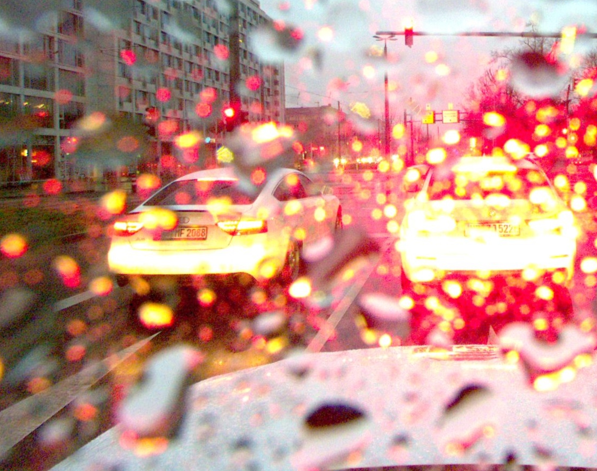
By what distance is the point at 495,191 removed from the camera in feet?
15.3

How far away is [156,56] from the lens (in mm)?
72971

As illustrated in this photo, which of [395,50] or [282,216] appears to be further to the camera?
[395,50]

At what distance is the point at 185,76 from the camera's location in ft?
261

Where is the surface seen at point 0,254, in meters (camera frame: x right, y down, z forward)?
(-4.37, 0.17, 9.88)

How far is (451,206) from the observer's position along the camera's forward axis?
4802 mm

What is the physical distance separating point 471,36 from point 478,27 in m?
0.18

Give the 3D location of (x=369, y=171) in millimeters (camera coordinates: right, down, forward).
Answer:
(5946, -5157, 43341)

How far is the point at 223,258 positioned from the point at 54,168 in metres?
60.6

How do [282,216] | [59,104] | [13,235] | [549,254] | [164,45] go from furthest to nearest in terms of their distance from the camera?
[164,45] > [59,104] > [13,235] > [282,216] > [549,254]

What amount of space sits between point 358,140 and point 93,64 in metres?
34.0

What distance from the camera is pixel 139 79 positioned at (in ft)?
231

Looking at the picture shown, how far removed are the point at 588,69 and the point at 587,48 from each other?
652mm

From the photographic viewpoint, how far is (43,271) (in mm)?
8415

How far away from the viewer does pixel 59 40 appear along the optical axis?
60.7 m

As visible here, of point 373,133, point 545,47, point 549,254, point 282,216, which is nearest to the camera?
point 549,254

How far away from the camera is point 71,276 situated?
20.1 ft

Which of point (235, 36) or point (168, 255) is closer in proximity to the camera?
point (168, 255)

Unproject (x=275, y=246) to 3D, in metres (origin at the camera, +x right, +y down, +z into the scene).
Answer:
(-0.18, 0.10, 5.98)

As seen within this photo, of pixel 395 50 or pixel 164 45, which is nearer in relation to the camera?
pixel 395 50

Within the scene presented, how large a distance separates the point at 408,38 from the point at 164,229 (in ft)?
42.7

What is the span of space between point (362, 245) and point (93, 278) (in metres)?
2.82

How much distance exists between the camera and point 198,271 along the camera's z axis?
569 centimetres
